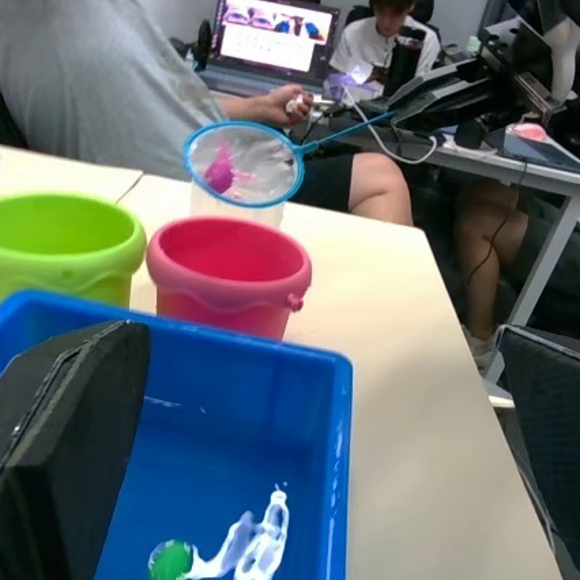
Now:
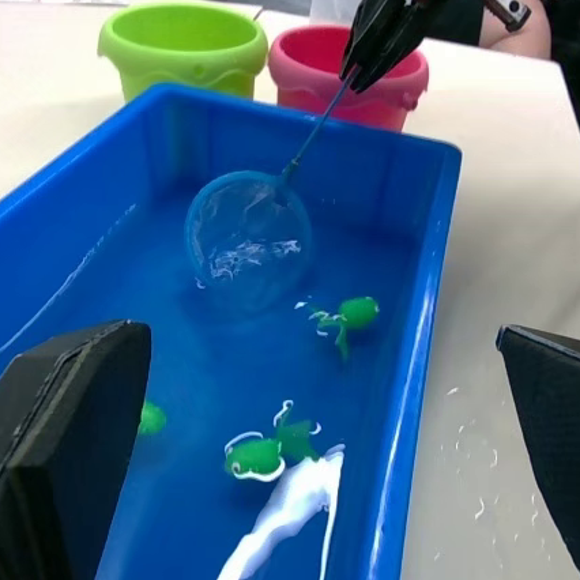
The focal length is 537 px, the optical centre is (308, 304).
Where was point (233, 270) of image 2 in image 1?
hidden
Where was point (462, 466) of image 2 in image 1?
out of view
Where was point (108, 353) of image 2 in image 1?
on the gripper
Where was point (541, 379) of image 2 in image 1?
on the gripper
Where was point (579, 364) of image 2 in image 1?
on the gripper
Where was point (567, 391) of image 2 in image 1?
on the gripper
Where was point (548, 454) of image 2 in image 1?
on the gripper
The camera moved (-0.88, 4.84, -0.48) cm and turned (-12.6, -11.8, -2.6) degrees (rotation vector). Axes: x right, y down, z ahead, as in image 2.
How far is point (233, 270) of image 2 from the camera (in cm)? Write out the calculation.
In image 1: hidden, so can't triangulate
Depth ~ 28.4 cm
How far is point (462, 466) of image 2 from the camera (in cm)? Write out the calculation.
In image 1: out of view, so can't triangulate
Depth ~ 23.2 cm
